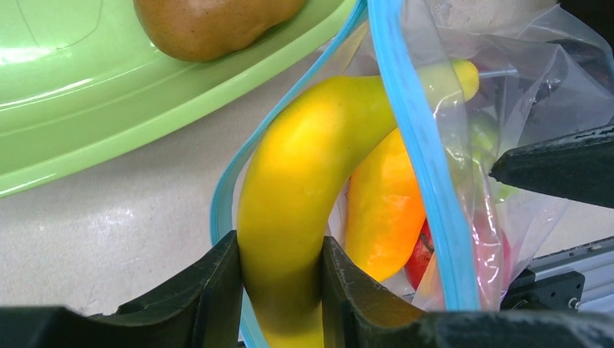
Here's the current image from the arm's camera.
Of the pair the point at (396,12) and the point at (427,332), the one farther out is the point at (396,12).
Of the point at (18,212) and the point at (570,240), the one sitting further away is the point at (570,240).
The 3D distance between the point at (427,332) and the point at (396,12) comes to 0.08 meters.
